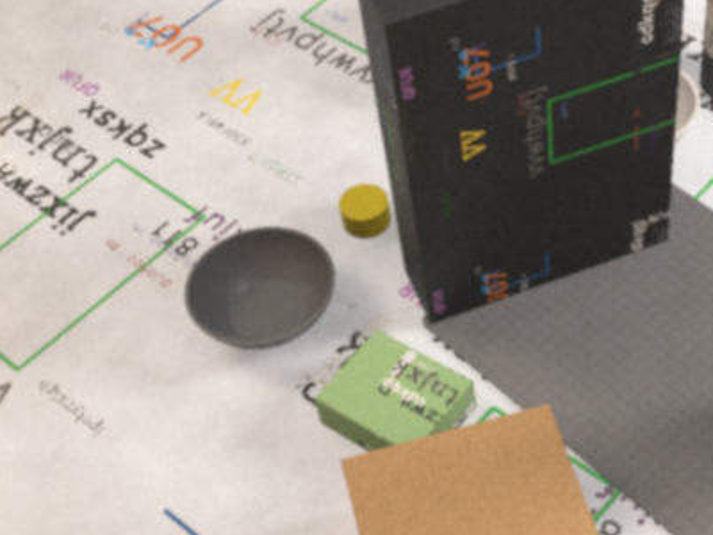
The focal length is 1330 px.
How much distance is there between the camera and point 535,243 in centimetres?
87.8

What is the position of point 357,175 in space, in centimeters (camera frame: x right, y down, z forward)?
(0.1, -6.9, 101.0)

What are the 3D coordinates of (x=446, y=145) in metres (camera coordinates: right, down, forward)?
(0.053, -0.072, 0.786)

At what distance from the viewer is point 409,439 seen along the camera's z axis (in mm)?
815

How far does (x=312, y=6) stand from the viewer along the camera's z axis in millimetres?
1146

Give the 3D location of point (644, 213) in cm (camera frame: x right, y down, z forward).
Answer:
(19.5, -3.7, 89.2)

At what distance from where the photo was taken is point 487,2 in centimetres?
71.9

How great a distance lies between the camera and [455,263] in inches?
34.08

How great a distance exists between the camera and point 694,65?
40.88 inches

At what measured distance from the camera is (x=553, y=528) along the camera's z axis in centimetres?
73.3

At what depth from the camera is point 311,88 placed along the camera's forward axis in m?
1.080

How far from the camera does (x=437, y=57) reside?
0.736 metres
